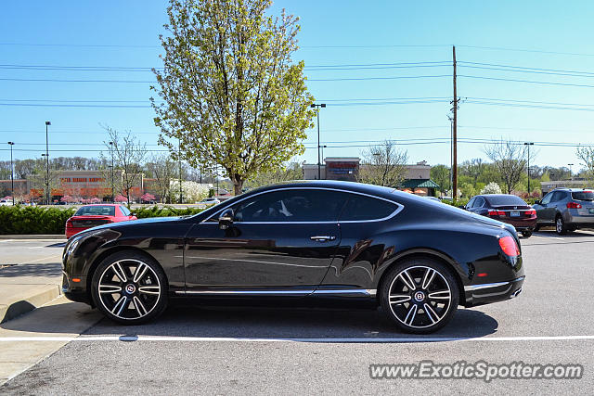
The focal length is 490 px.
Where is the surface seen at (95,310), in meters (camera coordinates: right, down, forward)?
(-2.56, 1.42, 6.20)

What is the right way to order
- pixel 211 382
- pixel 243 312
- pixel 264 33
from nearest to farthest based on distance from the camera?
pixel 211 382, pixel 243 312, pixel 264 33

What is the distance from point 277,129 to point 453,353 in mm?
8236

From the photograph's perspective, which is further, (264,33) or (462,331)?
(264,33)

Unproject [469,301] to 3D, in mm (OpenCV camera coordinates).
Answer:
(1774, 1071, 5047)

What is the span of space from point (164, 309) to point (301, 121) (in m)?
7.43

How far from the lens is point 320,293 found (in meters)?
5.09

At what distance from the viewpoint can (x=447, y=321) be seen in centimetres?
503

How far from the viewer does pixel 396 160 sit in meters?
57.7

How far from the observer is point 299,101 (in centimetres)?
1212

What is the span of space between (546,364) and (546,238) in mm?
14345

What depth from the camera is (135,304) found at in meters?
5.33

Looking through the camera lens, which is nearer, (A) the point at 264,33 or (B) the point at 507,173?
(A) the point at 264,33

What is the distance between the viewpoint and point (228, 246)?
524cm

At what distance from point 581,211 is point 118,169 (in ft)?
115

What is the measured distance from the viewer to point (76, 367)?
4094mm

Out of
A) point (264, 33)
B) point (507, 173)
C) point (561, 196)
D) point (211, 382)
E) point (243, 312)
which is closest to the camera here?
point (211, 382)

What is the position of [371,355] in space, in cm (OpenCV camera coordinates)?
(66, 140, 434)

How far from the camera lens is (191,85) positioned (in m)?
11.5

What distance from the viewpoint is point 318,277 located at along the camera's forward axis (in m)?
5.09

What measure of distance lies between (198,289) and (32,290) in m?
2.89

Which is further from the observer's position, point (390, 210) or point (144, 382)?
point (390, 210)

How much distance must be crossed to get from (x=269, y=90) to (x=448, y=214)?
7.29 m
